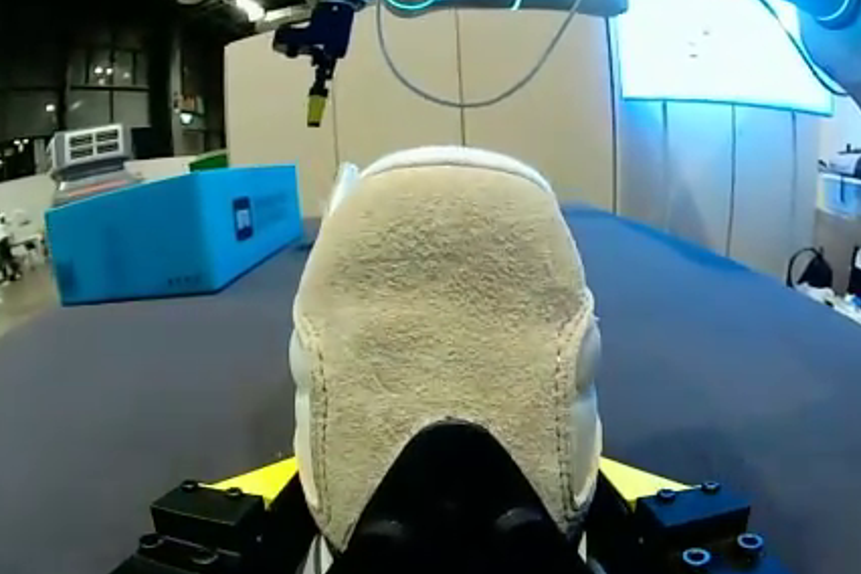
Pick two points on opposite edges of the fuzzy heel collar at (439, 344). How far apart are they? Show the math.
True size ≈ 7.2 cm
Edge pixels: (289, 352), (596, 337)
Size in pixels = √((596 - 289)² + (352 - 337)²) = 307 px
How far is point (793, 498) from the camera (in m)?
0.120
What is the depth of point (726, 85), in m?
1.440
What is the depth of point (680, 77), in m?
1.569
